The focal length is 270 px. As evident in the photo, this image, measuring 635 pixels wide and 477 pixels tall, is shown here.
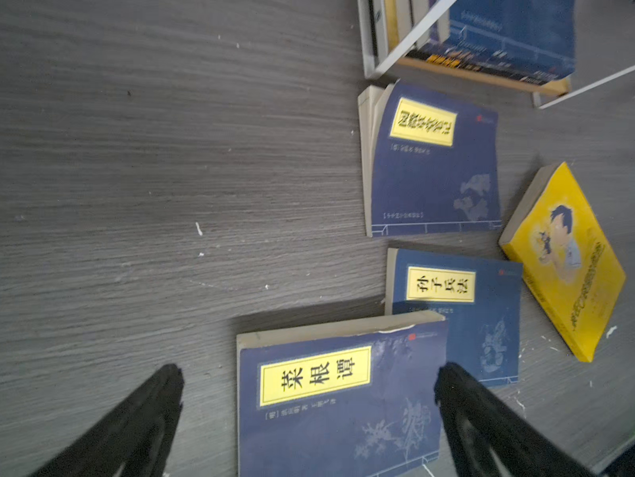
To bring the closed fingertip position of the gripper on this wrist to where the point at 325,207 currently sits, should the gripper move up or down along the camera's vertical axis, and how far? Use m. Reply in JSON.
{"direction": "up", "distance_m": 0.074}

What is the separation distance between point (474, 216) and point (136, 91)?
0.34 meters

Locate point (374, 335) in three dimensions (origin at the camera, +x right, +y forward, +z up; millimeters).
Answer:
(47, 225, -74)

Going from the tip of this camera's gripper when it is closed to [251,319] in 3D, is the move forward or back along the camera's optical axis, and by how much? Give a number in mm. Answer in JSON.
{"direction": "forward", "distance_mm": 116}

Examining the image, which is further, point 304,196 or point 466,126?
point 466,126

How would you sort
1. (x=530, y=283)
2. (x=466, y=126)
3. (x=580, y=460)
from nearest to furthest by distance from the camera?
(x=466, y=126) < (x=530, y=283) < (x=580, y=460)

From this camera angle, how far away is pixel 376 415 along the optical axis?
0.24 m

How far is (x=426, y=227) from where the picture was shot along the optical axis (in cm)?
27.8

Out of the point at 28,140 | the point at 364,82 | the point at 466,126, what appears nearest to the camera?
the point at 28,140

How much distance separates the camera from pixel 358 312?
0.830ft

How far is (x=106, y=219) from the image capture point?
174 millimetres

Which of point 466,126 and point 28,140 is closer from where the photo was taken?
point 28,140

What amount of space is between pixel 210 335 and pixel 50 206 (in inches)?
5.12

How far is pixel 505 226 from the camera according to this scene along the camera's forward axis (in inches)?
13.48

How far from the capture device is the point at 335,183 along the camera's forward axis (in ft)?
0.81

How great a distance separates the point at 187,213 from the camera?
0.19 m

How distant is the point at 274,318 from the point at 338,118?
7.04 inches

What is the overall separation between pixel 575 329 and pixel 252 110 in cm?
46.7

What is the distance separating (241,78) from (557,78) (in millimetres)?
341

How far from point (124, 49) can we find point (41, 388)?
214 mm

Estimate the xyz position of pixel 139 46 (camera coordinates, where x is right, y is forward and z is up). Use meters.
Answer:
(-0.130, 0.184, 0.131)

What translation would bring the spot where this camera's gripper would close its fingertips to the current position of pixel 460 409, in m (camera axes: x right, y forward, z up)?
(0.045, -0.016, 0.001)

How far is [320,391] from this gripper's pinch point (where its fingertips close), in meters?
0.14

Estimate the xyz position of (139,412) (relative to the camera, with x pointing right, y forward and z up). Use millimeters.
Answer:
(-51, 76, -46)

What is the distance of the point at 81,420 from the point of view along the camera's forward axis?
6.55 inches

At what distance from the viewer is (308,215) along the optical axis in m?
0.23

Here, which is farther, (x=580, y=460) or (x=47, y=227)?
(x=580, y=460)
